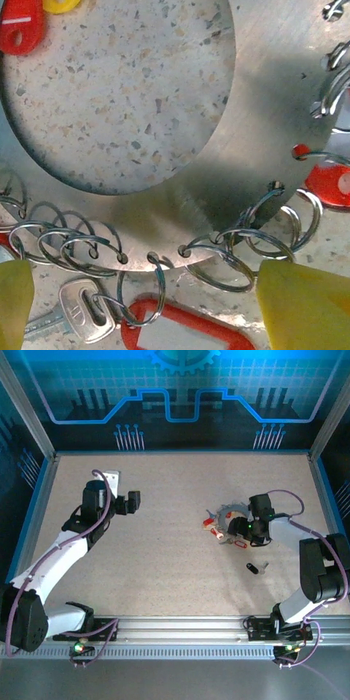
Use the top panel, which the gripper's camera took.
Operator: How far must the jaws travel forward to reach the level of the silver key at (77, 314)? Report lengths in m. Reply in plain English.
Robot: To be level with the silver key at (77, 314), the gripper must still advance 0.018 m.
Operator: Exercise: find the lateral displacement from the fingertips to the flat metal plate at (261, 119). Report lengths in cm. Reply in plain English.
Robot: Centering the tool tip on the flat metal plate at (261, 119) calls for a sideways translation of 3.4 cm to the right.
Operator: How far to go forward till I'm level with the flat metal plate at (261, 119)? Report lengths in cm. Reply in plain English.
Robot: Measured along the approach axis, the fingertips are short of the flat metal plate at (261, 119) by 1.9 cm.
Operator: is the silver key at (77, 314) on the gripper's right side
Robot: No.
